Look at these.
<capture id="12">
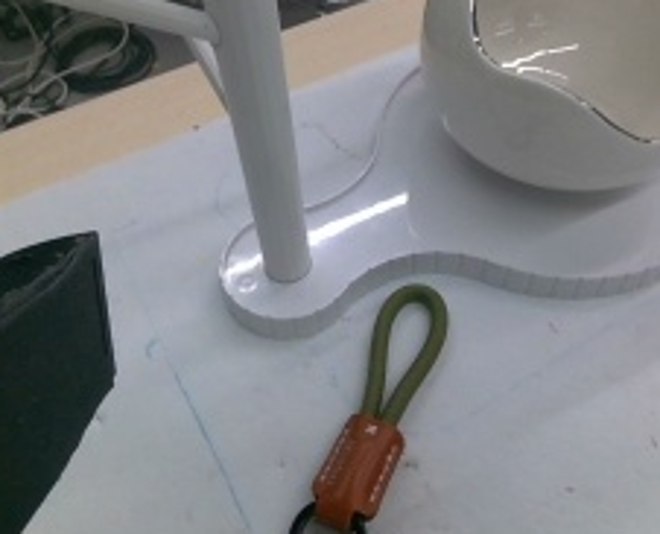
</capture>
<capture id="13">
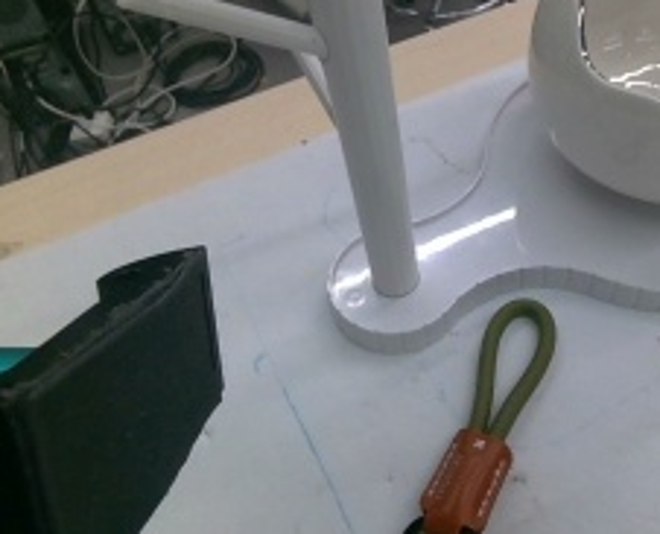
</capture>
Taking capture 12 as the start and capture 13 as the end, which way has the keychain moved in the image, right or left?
right
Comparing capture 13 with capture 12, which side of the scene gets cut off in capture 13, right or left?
right
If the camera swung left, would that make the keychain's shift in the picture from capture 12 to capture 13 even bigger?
yes
